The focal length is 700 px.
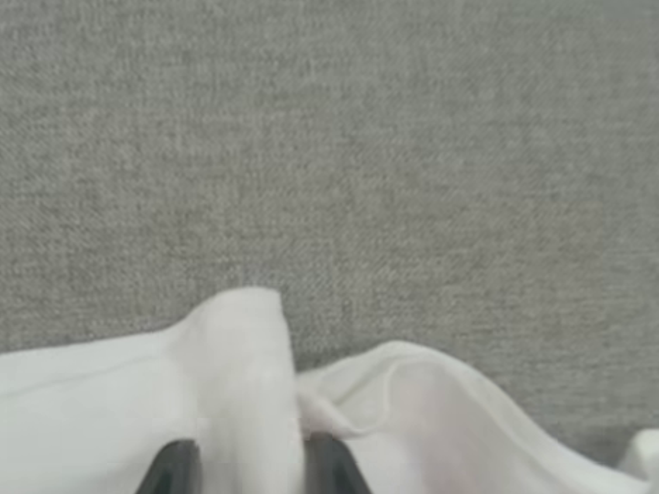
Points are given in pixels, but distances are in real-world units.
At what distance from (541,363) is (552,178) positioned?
0.033 meters

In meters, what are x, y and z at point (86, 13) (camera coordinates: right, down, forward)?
(-0.043, -0.041, 0.129)

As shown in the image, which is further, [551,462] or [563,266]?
[563,266]

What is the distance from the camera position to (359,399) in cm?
11.1

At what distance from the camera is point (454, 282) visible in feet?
0.417

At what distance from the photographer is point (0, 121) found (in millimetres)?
121

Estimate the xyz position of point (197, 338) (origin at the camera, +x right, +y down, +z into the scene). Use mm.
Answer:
(-21, 14, 109)

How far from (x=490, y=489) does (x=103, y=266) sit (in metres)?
0.073

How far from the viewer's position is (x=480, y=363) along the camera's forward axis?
124 mm

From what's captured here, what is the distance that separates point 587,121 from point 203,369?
0.274 feet

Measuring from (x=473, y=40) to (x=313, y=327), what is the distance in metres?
0.060

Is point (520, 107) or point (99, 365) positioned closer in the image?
point (99, 365)

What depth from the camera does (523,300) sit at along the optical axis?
128mm

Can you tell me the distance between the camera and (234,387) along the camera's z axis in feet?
0.345

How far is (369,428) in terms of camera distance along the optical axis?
0.359ft

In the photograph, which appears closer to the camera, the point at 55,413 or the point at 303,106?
the point at 55,413

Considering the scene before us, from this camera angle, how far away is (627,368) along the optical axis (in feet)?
0.422

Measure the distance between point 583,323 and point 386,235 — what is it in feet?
0.126

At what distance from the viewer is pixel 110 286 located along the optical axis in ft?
0.382

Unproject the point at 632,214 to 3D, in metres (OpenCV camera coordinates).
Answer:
(0.054, -0.005, 0.136)
